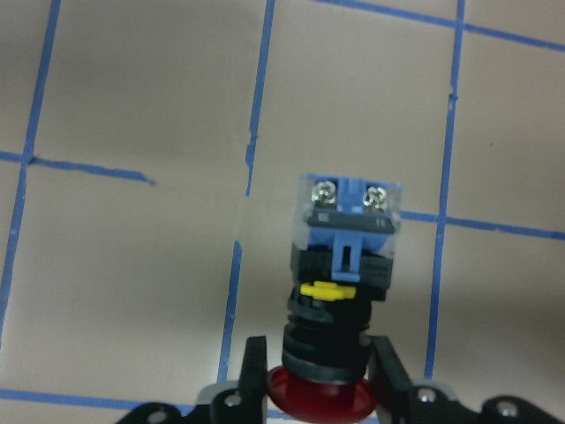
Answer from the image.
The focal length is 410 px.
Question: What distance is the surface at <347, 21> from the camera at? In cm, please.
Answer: 50.1 centimeters

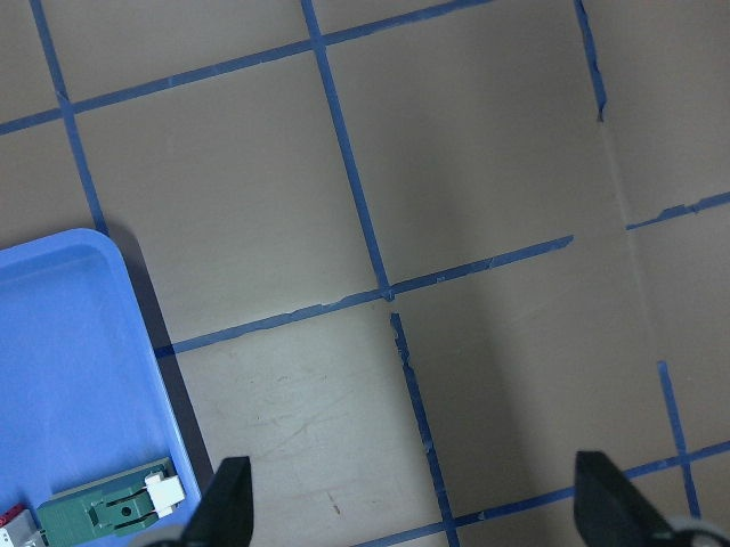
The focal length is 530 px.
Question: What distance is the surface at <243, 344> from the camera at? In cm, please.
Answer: 50.4 centimeters

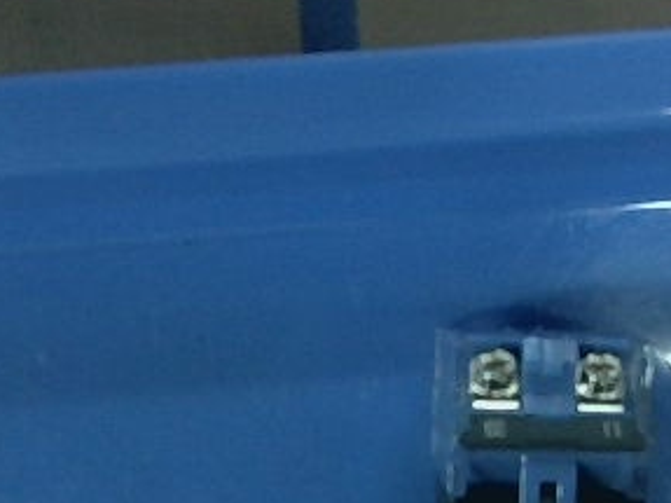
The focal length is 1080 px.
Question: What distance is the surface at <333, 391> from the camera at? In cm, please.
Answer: 19.1 centimeters

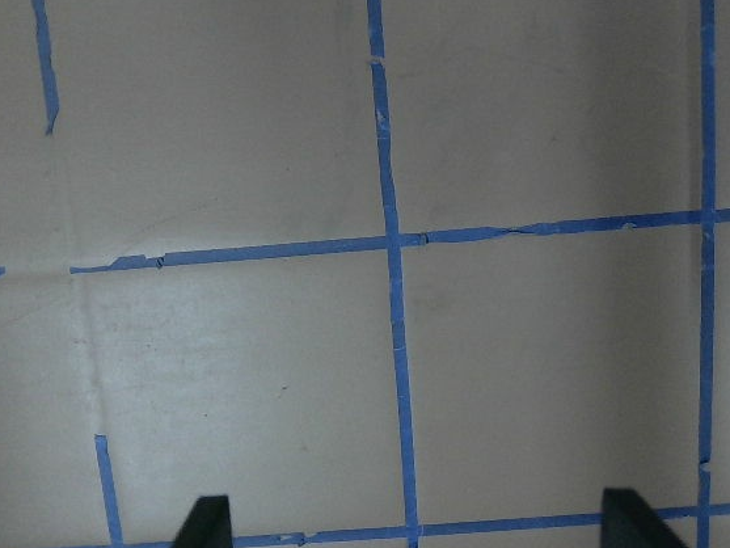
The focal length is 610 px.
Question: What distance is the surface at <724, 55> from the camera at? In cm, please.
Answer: 44.5 centimeters

